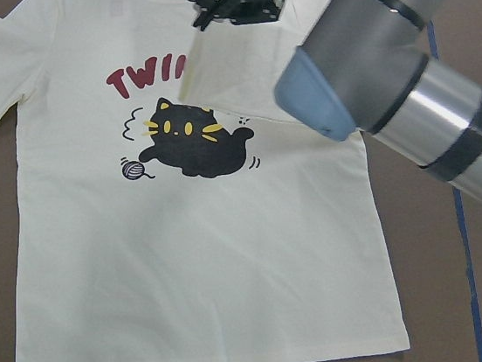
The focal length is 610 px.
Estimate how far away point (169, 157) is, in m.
0.862
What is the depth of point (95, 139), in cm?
87.3
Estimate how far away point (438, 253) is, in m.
0.823
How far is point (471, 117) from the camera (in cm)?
46.1
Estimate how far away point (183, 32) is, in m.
0.937
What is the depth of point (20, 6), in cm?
95.0
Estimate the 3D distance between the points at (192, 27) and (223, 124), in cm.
17.0
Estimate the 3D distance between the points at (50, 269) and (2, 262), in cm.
6.8
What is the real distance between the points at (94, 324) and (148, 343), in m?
0.075
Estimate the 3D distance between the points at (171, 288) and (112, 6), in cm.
44.9
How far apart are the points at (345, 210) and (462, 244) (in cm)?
16.2
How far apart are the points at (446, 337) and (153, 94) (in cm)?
51.6
